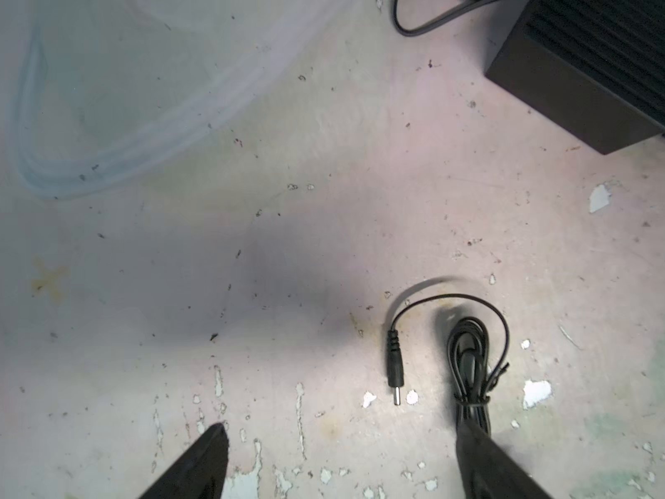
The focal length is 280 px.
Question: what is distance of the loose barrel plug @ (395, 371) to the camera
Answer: The camera is 13.9 cm from the loose barrel plug @ (395, 371).

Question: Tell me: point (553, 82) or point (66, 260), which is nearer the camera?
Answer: Going with point (553, 82).

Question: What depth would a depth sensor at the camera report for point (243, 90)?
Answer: 14.6 cm from the camera.

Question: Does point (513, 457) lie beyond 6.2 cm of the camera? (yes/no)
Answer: yes

